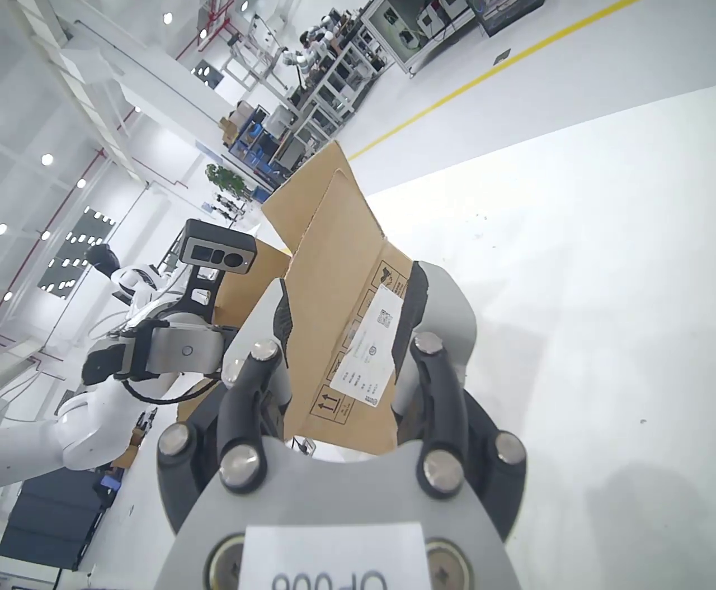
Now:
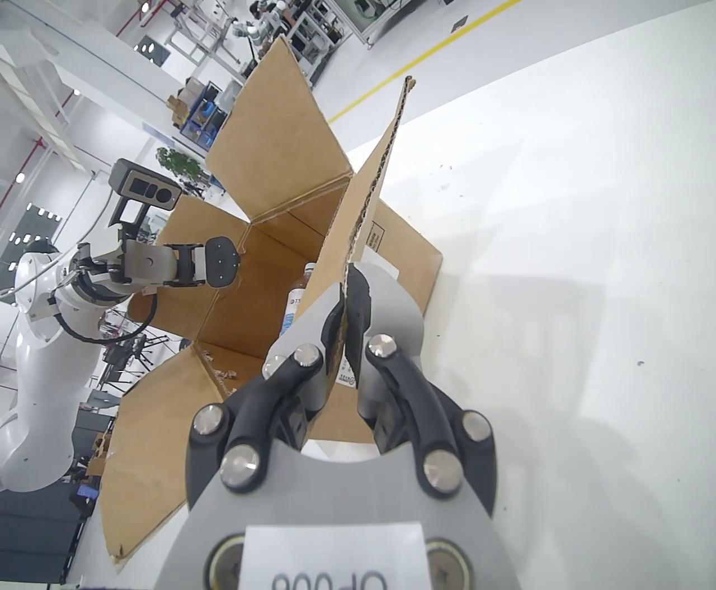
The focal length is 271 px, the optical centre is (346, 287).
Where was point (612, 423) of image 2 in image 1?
[616, 471]
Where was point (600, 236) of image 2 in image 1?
[619, 301]
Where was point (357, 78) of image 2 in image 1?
[396, 106]
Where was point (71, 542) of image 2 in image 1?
[88, 531]
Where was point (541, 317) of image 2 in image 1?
[561, 370]
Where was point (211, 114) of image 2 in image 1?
[258, 135]
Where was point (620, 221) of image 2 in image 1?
[637, 289]
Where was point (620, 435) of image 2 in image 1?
[622, 483]
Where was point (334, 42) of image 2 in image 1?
[377, 70]
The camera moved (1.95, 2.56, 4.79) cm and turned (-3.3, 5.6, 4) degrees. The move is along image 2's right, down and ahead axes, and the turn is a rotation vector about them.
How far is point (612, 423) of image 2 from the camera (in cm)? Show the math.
Same point in image 1: (616, 471)
Lens distortion: too large to triangulate
Depth ≈ 16.8 cm
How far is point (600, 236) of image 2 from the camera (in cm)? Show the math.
Same point in image 1: (619, 301)
Lens distortion: too large to triangulate
Depth ≈ 21.7 cm
